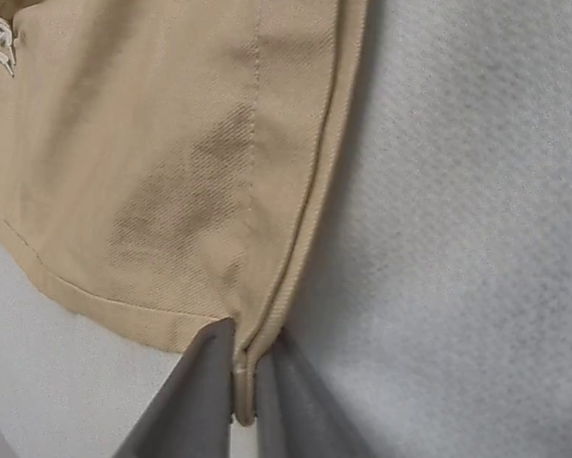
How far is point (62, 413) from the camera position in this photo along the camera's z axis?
0.169 metres

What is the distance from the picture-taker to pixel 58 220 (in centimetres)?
15.9

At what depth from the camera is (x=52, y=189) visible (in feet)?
0.540

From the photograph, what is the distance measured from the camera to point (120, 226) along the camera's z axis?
0.384 ft

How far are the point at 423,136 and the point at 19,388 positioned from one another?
26.8cm

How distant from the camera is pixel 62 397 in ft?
0.555

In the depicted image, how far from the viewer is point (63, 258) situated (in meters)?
0.149

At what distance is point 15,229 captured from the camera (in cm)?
19.7

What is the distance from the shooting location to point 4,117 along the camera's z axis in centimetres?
24.9

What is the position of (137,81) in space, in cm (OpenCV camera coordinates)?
(-5.4, -5.1, 12.4)

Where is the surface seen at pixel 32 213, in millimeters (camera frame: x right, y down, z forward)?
(-134, -2, 180)

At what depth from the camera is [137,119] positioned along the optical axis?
0.381 ft

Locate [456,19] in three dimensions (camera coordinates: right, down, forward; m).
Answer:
(0.033, -0.036, 0.061)

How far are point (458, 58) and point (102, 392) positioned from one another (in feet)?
0.542

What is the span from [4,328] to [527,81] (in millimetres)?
310

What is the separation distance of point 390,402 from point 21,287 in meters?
0.224

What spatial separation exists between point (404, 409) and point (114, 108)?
5.28 inches

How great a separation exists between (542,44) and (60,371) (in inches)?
8.58
